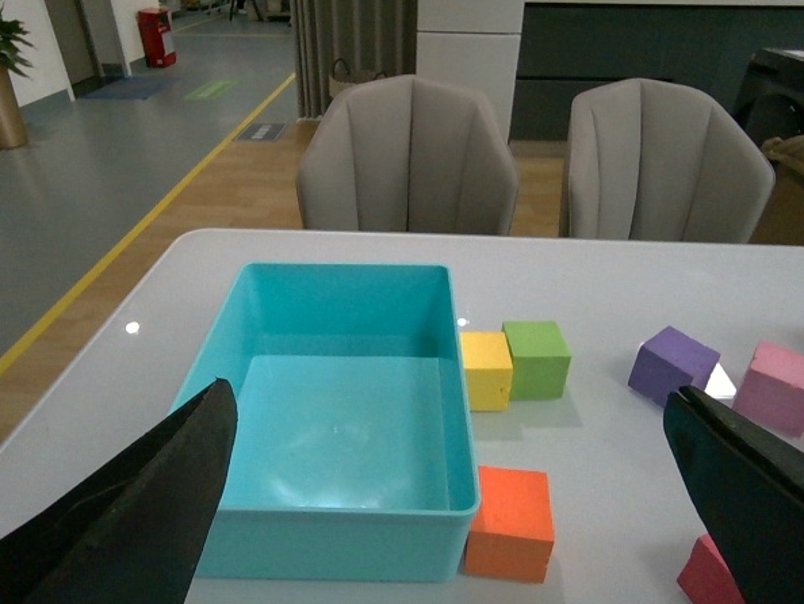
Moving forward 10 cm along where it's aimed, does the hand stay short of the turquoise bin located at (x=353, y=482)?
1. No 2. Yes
2. Yes
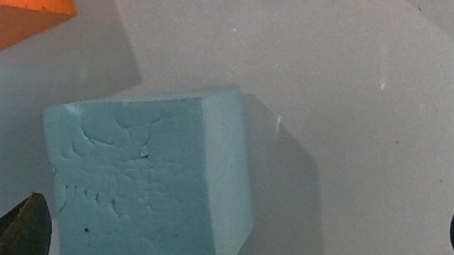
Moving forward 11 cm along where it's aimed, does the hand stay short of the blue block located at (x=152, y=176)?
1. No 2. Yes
1. No
